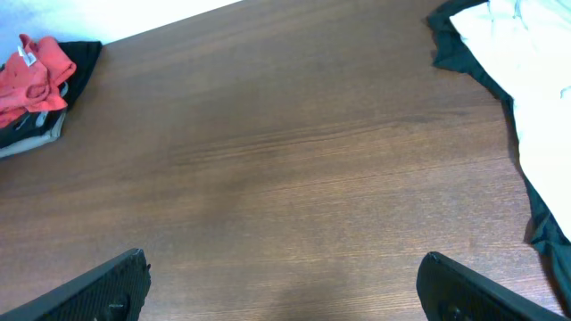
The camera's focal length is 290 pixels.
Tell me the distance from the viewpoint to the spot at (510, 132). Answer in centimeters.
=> 38 centimeters
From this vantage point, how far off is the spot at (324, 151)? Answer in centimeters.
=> 45 centimeters
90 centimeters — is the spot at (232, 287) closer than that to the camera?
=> yes
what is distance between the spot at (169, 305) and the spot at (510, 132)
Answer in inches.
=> 21 inches
